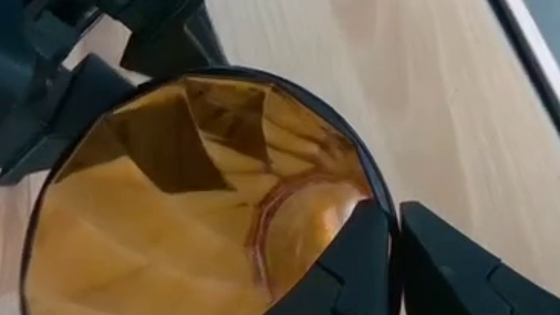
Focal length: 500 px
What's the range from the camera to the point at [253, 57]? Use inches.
Maybe 10.6 inches.
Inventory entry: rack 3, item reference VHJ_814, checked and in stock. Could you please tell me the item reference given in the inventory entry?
VHJ_814
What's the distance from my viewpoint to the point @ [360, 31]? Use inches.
It's 10.3 inches away.
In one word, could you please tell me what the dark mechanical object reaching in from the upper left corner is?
Gripper
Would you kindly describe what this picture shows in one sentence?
A close-up view shows a rounded, shiny amber object with a dark rim between black gripper parts, above a pale wooden surface.
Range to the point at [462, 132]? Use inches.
9.1 inches.
